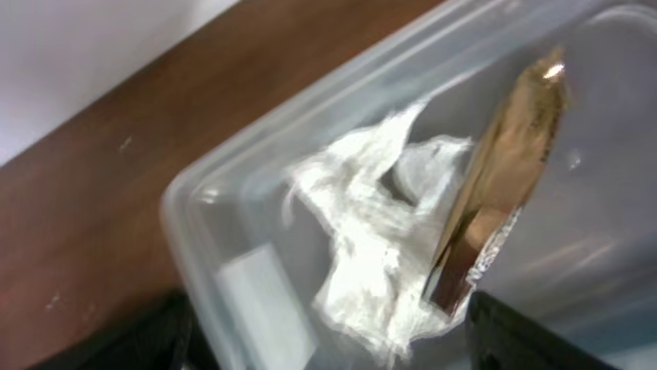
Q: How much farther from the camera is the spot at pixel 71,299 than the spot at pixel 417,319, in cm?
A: From the camera, the spot at pixel 71,299 is more distant than the spot at pixel 417,319 by 10.8 centimetres.
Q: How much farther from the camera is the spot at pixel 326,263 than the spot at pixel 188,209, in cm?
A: From the camera, the spot at pixel 326,263 is more distant than the spot at pixel 188,209 by 7.9 centimetres.
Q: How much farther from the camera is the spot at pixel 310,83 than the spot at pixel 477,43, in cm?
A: From the camera, the spot at pixel 310,83 is more distant than the spot at pixel 477,43 by 3.8 centimetres.
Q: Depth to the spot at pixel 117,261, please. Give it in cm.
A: By my estimate, the spot at pixel 117,261 is 31.6 centimetres from the camera.
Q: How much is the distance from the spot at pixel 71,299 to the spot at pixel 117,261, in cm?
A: Straight-line distance, the spot at pixel 71,299 to the spot at pixel 117,261: 7.3 centimetres.
